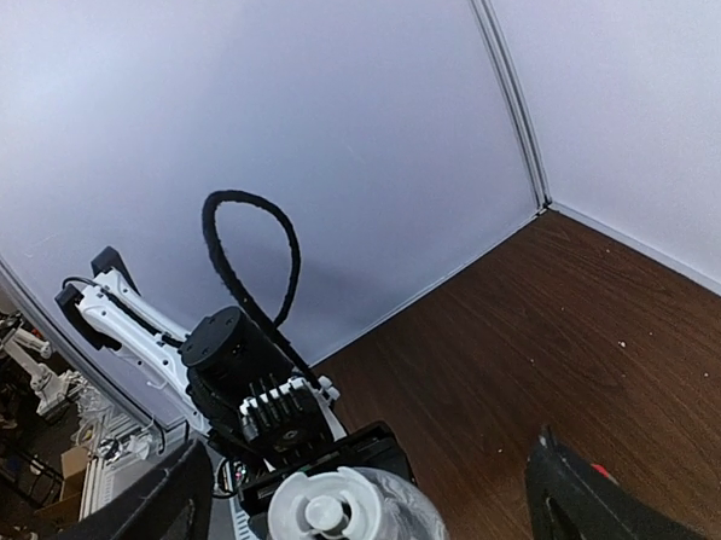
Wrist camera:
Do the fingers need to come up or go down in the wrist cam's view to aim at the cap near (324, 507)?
down
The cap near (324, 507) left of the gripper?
yes
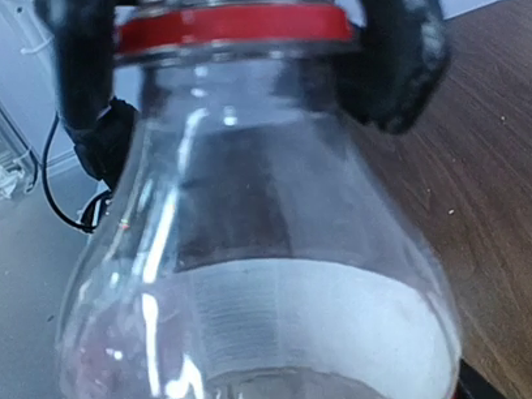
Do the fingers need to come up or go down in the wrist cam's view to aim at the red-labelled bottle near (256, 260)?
up
